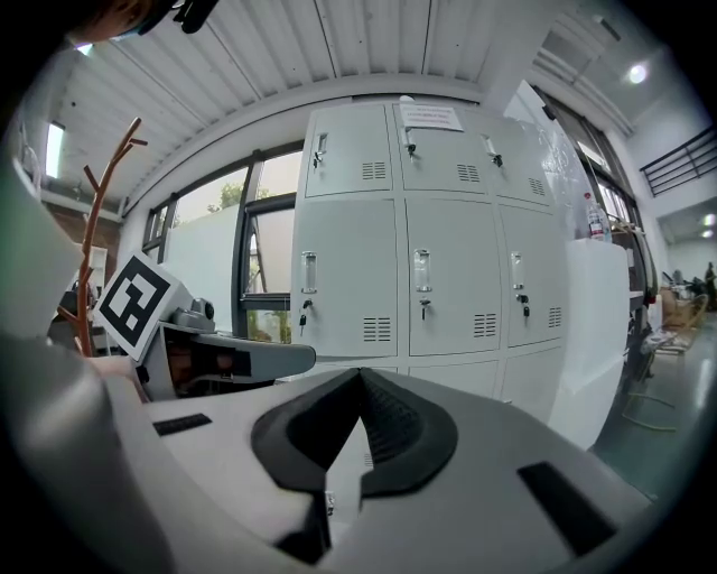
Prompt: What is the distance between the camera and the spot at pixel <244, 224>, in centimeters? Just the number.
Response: 127.5

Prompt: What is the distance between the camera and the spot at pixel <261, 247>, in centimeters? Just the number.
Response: 138.9

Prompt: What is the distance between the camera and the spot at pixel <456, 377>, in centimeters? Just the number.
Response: 38.4

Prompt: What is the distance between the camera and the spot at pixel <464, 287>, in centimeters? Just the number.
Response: 39.7

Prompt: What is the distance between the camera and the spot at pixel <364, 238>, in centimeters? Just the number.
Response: 42.9

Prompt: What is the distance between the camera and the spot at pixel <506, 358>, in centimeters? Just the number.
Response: 36.7

